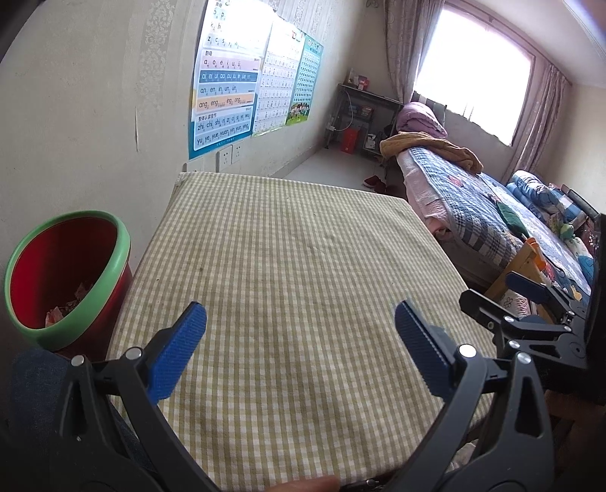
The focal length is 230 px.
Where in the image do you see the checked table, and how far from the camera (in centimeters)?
[295,273], 30.9 centimeters

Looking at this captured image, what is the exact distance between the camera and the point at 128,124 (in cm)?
37.8

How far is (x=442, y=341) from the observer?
7.0 centimetres

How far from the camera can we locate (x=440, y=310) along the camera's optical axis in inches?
11.72

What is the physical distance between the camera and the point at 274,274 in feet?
0.983

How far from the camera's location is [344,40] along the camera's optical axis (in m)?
1.526

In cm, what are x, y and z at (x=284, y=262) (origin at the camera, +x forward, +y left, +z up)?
(31.9, 2.4, -3.5)

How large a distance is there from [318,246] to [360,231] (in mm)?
103

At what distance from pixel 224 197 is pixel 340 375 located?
0.349 metres

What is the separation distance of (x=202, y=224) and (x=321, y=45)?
4.990 feet

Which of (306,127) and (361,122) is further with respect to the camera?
(361,122)

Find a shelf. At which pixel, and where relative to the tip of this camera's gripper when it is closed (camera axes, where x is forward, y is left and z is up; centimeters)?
(360, 113), offset (207.9, -63.3, 137.0)

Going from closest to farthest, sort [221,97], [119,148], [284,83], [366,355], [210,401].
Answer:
[210,401]
[366,355]
[119,148]
[221,97]
[284,83]

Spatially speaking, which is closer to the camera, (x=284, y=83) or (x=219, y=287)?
(x=219, y=287)

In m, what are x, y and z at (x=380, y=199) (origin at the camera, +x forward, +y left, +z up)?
(0.547, -0.193, 0.092)

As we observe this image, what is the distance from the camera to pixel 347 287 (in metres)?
0.307

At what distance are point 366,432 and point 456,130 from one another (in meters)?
3.023

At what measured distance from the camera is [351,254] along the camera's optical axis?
363 millimetres

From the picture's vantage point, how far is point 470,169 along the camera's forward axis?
1262 mm
